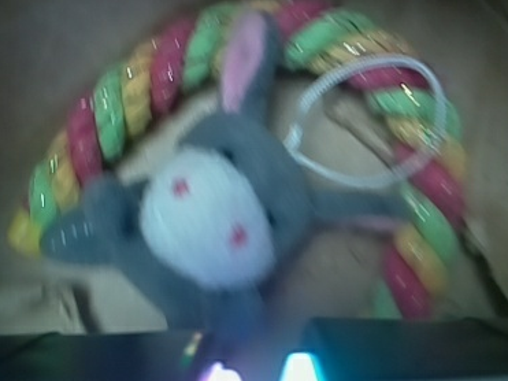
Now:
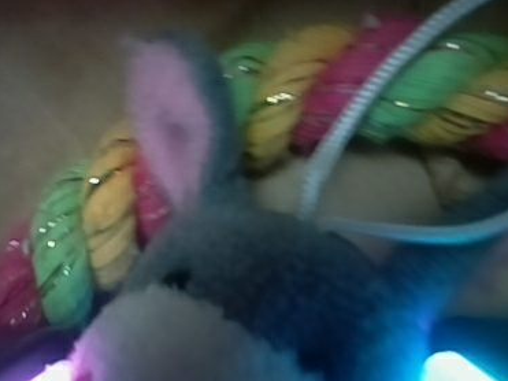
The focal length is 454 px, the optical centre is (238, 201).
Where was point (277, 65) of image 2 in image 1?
[239, 18]
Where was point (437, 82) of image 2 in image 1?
[320, 38]
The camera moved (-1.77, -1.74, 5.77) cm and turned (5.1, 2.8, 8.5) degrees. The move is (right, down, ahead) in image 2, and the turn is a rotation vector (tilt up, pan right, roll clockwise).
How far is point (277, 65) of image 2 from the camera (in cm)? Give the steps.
Same point in image 1: (239, 18)
Lens distortion: small
With the camera's turn undone = (239, 18) rotated by (-5.1, -2.8, -8.5) degrees = (194, 66)
Shift in x = 194 - 277 = -83 px
Pixels from centre = 194 - 238 = -44 px
Depth = (focal length · move right - pixels from centre · move ahead) / shift = (454 · (-1.77) - (-44) · 5.77) / (-83) = (-803.58 - (-253.88)) / (-83) = -549.7 / (-83) = 6.6 cm
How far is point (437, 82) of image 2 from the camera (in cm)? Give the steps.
Same point in image 1: (320, 38)
Lens distortion: small
With the camera's turn undone = (320, 38) rotated by (-5.1, -2.8, -8.5) degrees = (274, 75)
Shift in x = 274 - 437 = -163 px
Pixels from centre = 274 - 238 = 36 px
Depth = (focal length · move right - pixels from centre · move ahead) / shift = (454 · (-1.77) - 36 · 5.77) / (-163) = (-803.58 - 207.72) / (-163) = -1011.3 / (-163) = 6.2 cm
